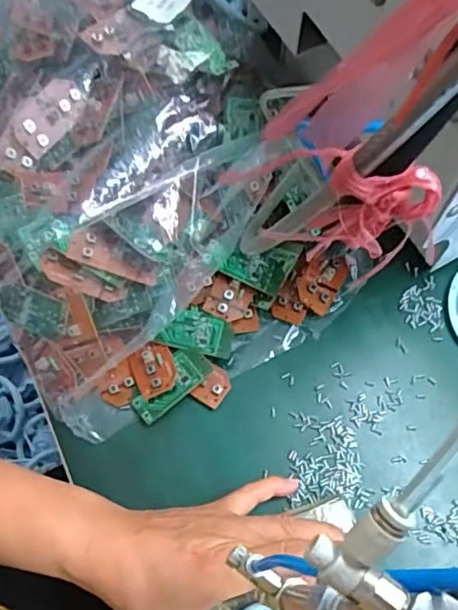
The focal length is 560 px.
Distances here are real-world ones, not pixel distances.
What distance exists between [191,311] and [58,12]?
0.24 meters

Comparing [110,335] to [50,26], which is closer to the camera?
[110,335]

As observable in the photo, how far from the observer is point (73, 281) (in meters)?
0.39

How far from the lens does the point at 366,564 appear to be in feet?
0.33

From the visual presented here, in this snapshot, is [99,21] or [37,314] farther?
[99,21]

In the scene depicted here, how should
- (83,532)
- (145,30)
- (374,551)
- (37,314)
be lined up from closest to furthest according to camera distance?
(374,551) → (83,532) → (37,314) → (145,30)

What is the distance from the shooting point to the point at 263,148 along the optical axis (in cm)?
38.2

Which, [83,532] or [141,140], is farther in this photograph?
[141,140]

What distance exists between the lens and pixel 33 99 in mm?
434

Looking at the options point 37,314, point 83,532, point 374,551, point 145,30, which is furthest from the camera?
point 145,30

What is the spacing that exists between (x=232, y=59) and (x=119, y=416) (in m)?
0.26

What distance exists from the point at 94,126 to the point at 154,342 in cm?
15.4

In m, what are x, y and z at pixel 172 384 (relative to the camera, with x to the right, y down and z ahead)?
(-0.040, 0.060, 0.386)

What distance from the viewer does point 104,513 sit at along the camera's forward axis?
0.31 metres

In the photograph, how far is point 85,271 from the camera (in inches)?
15.39

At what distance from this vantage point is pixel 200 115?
41.5 cm

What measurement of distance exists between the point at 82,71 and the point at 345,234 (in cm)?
28.7

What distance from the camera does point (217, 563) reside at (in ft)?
0.89

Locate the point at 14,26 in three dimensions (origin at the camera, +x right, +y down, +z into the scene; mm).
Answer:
(-159, -196, 461)

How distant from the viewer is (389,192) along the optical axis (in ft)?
0.63

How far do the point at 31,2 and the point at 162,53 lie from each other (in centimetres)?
11.8

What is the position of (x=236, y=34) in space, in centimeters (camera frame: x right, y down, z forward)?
(0.5, -18.7, 45.3)

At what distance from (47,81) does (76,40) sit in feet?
0.12
